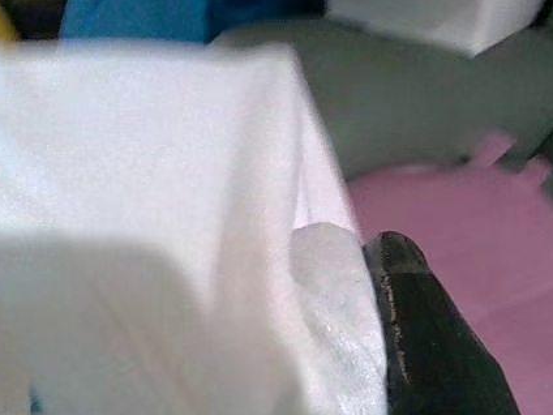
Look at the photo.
**Depth comparison between the spot at pixel (463, 341) and the spot at pixel (431, 161): which is farther?**
spot at pixel (431, 161)

**Could you estimate how far the spot at pixel (505, 175) is from the camera? (in cm) Number only.**
76.3

**Need depth of the spot at pixel (352, 337) from the camera. (in cm) Number only.**
6.6

**What's the depth of the spot at pixel (378, 376) in this frame? (in cm) Number only.**
6.3

**How far is the spot at pixel (463, 341) to the spot at pixel (378, 376)? (in cm) Number only.**
1.2

**Distance of the spot at pixel (505, 175) relative to the spot at pixel (431, 161)? (in cm) Number only.**
10.9

**Could you work out the distance between the spot at pixel (352, 337) and the spot at pixel (371, 407)? (in cm) Number only.**
0.9

**what is distance of the spot at pixel (371, 407) to the camera
(in cm) Number only.**
6.2

